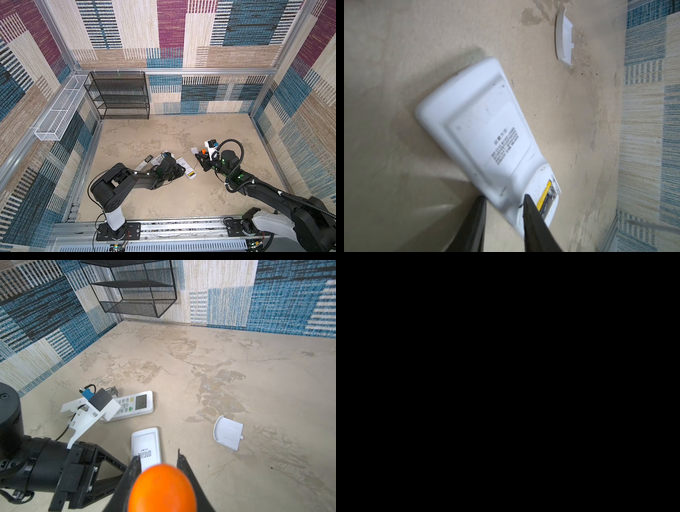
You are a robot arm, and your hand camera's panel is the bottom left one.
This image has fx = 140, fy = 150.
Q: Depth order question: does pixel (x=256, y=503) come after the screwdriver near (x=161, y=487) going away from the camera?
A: yep
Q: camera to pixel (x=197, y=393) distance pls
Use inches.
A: 13.2 inches
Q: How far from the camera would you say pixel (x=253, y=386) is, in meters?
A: 0.319 meters
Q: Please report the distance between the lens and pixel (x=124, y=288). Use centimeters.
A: 64.0 centimeters
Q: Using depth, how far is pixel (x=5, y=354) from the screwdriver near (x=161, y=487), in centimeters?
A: 73.4 centimeters
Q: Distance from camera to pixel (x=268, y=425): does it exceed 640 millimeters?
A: nope
